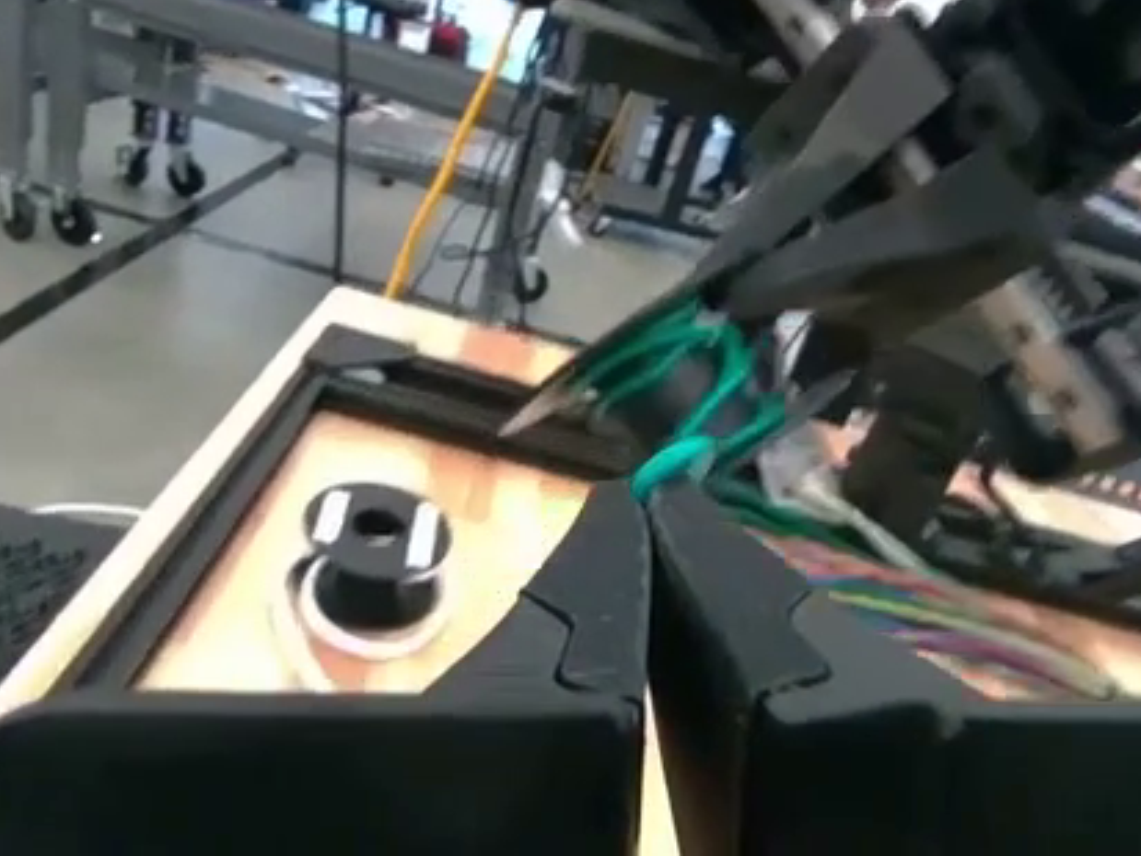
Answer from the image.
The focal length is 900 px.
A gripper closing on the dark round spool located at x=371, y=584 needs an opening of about 0.054 meters.
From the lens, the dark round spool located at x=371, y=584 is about 0.408 meters away.
